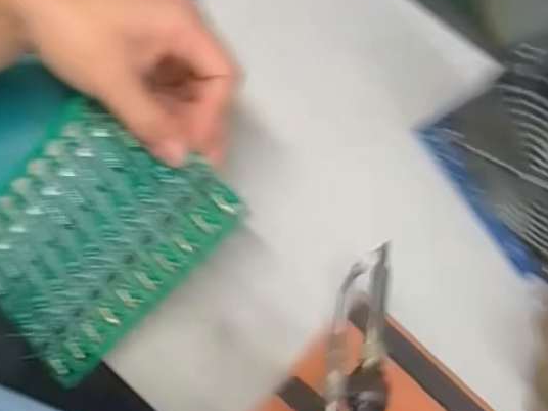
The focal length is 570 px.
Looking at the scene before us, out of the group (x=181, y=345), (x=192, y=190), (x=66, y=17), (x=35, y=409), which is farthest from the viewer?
(x=35, y=409)

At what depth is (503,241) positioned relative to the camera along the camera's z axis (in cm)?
37.4

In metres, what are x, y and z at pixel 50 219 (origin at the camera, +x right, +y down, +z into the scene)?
(-0.137, 0.009, 0.347)

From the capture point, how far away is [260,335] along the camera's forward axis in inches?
14.12

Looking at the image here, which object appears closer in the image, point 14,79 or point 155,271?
point 155,271

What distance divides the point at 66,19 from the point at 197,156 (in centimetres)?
9.5

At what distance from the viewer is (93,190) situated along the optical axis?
338 millimetres

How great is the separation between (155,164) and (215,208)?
0.043m

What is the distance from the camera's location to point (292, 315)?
14.31 inches

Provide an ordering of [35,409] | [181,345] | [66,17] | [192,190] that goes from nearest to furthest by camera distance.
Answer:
[66,17], [192,190], [181,345], [35,409]

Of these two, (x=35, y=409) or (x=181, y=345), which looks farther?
(x=35, y=409)

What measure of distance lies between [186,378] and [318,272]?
10.7 cm

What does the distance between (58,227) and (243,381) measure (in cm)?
14.7

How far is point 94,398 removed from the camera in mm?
554

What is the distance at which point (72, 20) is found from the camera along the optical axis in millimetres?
287

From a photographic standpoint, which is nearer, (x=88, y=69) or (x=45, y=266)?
(x=88, y=69)

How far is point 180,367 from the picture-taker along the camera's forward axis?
353 mm

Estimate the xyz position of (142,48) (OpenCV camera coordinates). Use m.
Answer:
(-0.068, -0.080, 0.294)

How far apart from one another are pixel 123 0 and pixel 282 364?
227mm

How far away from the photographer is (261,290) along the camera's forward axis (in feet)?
1.209

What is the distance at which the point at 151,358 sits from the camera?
353mm

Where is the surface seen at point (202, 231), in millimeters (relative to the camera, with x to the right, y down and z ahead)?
(-40, 15, 320)

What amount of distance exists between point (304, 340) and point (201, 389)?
0.228ft
